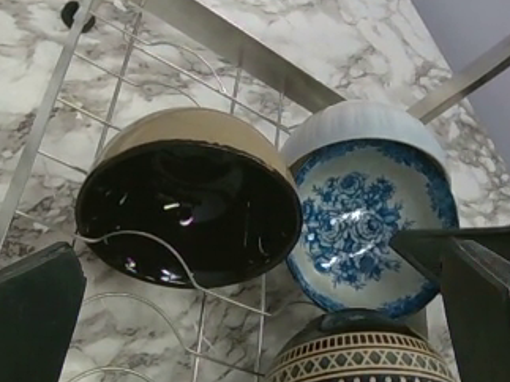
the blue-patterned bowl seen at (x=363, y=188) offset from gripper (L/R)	Right by 2.3 inches.
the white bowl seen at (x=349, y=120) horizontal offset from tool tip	Right by 1.8 inches.
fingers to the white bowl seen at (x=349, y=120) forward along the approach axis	7.2 inches.
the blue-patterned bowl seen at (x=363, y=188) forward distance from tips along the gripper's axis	7.0 inches.
